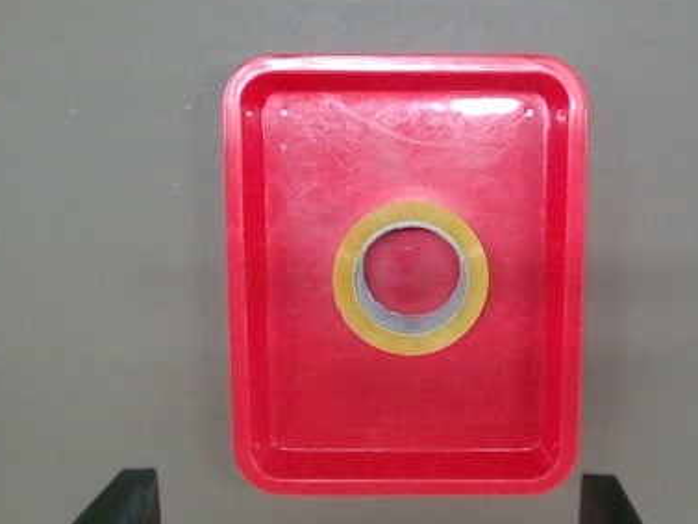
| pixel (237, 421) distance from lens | 22.3 in. |
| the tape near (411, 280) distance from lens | 22.1 in. |
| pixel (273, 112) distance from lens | 21.8 in. |
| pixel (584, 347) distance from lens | 21.9 in. |
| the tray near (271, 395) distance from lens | 23.1 in. |
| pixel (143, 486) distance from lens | 5.9 in. |
